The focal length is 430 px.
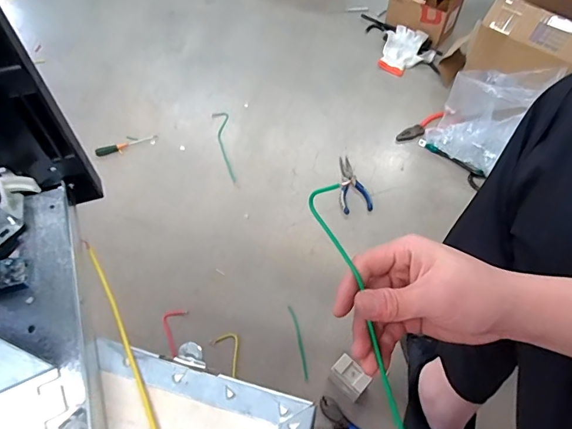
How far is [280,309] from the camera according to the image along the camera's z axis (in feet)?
2.727

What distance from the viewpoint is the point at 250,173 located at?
0.999 m

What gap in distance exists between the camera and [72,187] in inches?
15.28

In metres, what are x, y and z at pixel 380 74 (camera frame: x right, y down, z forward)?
(0.256, -0.380, 1.165)

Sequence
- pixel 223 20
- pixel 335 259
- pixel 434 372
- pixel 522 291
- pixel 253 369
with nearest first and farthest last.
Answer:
pixel 522 291
pixel 434 372
pixel 253 369
pixel 335 259
pixel 223 20

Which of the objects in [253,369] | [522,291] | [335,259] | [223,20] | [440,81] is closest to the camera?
[522,291]

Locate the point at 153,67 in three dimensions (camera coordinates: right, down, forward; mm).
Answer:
(-367, -406, 1184)

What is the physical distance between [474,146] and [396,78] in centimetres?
31.9

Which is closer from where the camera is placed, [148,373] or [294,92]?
[148,373]

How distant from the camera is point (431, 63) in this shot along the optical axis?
3.854 ft

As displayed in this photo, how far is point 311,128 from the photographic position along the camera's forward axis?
1.077 metres

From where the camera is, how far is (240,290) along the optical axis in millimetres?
852

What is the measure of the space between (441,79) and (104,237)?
0.924m

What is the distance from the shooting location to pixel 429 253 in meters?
0.330

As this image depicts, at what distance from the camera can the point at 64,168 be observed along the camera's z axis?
0.366 meters

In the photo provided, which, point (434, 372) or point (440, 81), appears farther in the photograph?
point (440, 81)

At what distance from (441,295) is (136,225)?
0.746 metres

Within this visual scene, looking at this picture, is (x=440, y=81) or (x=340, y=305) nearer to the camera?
(x=340, y=305)

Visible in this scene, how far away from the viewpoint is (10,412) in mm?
295

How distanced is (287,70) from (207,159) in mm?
367

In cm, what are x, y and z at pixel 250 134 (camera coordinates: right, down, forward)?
(-8.8, -19.8, 106.6)

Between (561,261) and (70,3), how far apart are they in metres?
1.587

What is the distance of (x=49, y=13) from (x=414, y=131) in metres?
1.194
